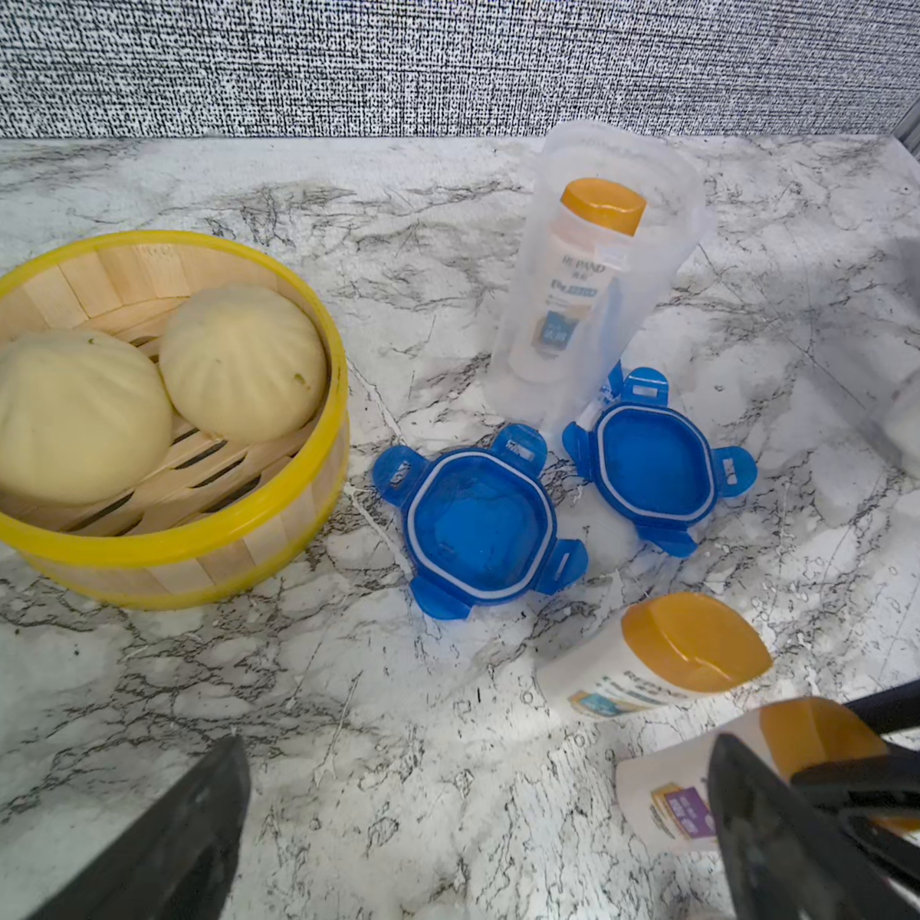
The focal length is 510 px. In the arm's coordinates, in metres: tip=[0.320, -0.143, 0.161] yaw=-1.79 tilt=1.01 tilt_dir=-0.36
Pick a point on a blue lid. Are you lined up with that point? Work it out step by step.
Blue lid: pixel (479, 525)
Going straight down, the gripper lands at: (397, 776)
Error right in the image ~ 0.038 m
Error up in the image ~ 0.112 m
Image right, in the arm's axes = (cos(yaw), sin(yaw)) = (cos(-1.79), sin(-1.79)) = (-0.217, -0.976)
Image up, in the arm's axes = (-sin(yaw), cos(yaw)) = (0.976, -0.217)
Move = error right * image right + error up * image up = 0.038 * (-0.217, -0.976) + 0.112 * (0.976, -0.217) = (0.101, -0.061) m
Target = tip + move = (0.320, -0.143) + (0.101, -0.061) = (0.421, -0.204) m
Length of the move = sqrt(0.101**2 + (-0.061)**2) = 0.118 m
Lined up (within 0.02 m)? 0.118 >= 0.02, so no
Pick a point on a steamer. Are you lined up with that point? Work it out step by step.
Steamer: pixel (129, 549)
Going straight down, the gripper lands at: (397, 776)
Error right in the image ~ -0.107 m
Error up in the image ~ 0.066 m
Image right, in the arm's axes = (cos(yaw), sin(yaw)) = (cos(-1.79), sin(-1.79)) = (-0.217, -0.976)
Image up, in the arm's axes = (-sin(yaw), cos(yaw)) = (0.976, -0.217)
Move = error right * image right + error up * image up = -0.107 * (-0.217, -0.976) + 0.066 * (0.976, -0.217) = (0.088, 0.090) m
Target = tip + move = (0.320, -0.143) + (0.088, 0.090) = (0.408, -0.053) m
Length of the move = sqrt(0.088**2 + 0.090**2) = 0.126 m
Lined up (within 0.02 m)? 0.126 >= 0.02, so no
